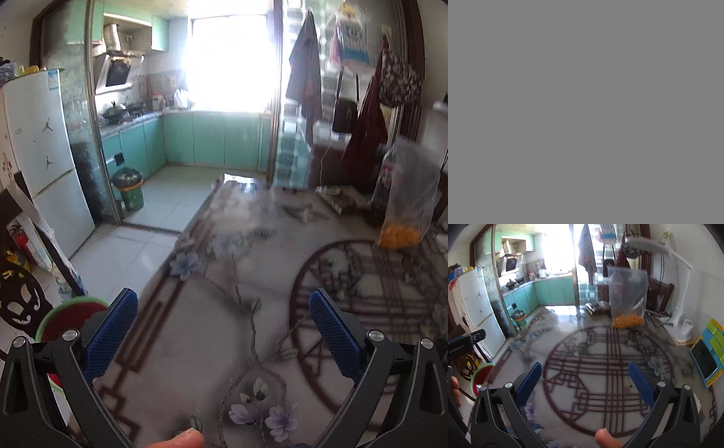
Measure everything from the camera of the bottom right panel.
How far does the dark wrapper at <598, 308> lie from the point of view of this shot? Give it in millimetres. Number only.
553
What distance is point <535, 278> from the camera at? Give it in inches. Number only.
100.8
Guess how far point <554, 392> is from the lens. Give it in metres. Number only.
0.242
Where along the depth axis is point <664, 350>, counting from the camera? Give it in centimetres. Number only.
32.8
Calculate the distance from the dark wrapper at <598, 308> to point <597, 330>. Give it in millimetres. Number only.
154
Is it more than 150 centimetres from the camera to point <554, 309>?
no
